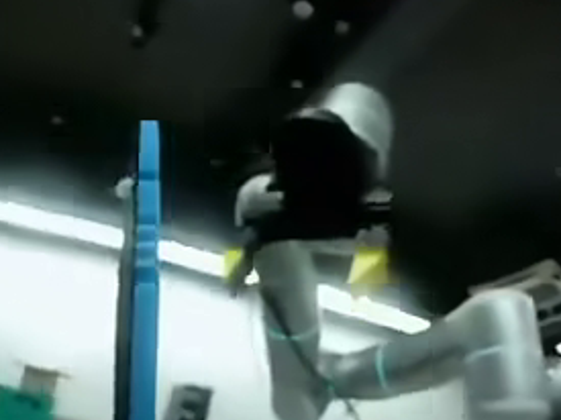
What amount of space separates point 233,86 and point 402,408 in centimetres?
324.7

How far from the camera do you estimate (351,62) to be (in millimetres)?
2277

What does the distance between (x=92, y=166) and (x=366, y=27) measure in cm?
231.0

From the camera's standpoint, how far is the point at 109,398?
267.8 cm

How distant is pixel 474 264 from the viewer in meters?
4.32

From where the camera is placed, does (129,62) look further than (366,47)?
Yes

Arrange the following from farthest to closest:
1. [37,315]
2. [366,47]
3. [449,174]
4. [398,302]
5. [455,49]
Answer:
[398,302], [449,174], [37,315], [455,49], [366,47]

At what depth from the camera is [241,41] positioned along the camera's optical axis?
2.43 meters

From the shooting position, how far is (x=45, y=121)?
9.585 ft

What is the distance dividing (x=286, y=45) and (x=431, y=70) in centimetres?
92.1

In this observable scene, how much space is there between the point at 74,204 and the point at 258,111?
1.55m

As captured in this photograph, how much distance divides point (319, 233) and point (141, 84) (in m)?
2.65

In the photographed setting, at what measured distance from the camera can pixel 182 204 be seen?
341.4 cm

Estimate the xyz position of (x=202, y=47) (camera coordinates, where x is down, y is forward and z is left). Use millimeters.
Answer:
(-994, 2471, 392)

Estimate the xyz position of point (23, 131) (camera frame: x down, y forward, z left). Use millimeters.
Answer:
(-733, 2974, 1948)

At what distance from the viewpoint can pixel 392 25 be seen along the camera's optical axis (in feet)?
6.54

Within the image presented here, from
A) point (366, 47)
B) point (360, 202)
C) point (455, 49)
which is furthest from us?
point (455, 49)

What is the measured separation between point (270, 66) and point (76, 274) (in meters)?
2.12

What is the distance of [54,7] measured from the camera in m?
2.10

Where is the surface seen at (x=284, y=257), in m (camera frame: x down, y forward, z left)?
(0.066, 0.604, -0.006)

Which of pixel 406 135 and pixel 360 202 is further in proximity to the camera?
pixel 406 135

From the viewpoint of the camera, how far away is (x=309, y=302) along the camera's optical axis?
2.131 ft

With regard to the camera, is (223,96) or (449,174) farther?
(449,174)
